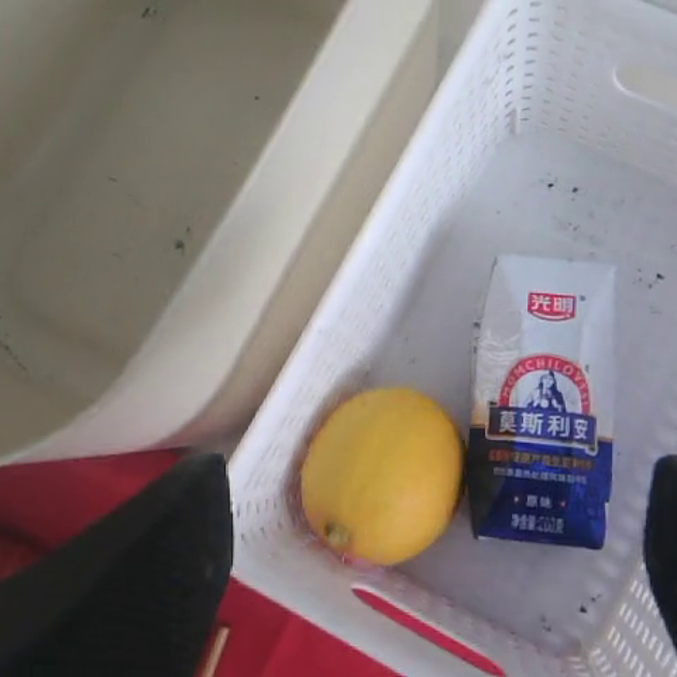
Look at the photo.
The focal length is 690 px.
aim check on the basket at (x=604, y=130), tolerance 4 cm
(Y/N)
N
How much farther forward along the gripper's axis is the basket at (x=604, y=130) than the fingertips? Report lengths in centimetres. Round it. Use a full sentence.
Along where the gripper points, the separation between its tips and the basket at (x=604, y=130) is 19 cm.
